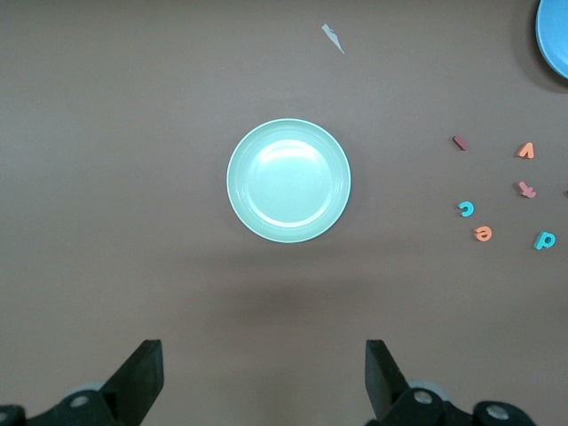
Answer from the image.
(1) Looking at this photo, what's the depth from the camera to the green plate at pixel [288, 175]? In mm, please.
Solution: 563 millimetres.
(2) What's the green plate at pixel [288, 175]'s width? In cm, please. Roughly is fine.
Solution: 20 centimetres.
